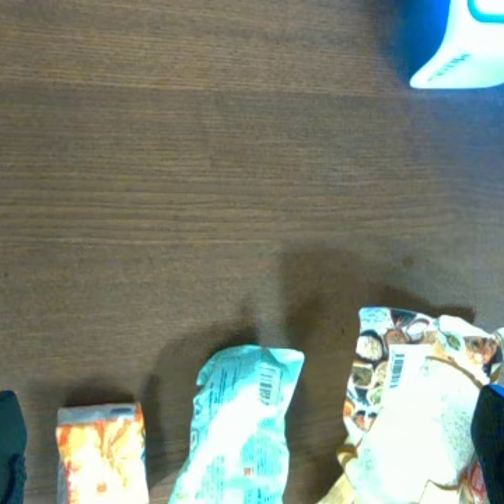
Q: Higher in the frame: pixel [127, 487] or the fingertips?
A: the fingertips
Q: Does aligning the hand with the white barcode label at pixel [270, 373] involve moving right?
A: yes
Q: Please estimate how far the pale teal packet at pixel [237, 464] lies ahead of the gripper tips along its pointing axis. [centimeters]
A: 12.9 centimeters
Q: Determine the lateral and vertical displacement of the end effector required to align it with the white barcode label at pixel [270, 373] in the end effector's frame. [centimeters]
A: right: 1.2 centimeters, down: 12.4 centimeters
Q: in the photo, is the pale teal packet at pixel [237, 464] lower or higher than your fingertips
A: lower
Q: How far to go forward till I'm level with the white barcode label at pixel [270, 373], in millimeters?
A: 156 millimeters
